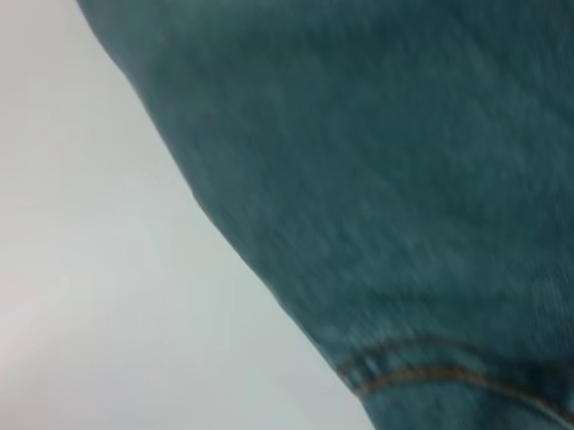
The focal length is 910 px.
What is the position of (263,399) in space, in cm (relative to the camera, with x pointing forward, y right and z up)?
(25.3, -0.6, -5.1)

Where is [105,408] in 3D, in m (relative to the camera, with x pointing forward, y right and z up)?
(0.277, -0.054, -0.058)

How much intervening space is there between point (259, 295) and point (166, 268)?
0.111 ft

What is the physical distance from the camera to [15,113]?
31.7cm

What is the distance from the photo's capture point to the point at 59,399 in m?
0.29

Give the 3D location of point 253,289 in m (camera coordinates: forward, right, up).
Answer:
(0.261, -0.010, -0.021)

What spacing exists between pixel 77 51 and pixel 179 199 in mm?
68

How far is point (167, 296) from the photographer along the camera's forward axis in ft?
0.90

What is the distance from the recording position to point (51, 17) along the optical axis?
1.041 feet

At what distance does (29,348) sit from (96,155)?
2.55 inches

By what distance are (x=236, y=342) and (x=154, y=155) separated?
66mm

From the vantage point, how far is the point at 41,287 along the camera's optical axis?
0.30 meters

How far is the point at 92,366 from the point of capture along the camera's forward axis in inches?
11.12

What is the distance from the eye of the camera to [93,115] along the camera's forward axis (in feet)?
0.99

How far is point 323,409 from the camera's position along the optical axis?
24.4cm

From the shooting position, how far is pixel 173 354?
269mm

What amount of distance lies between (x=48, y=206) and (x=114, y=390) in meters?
0.07

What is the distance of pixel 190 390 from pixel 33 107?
0.374 ft
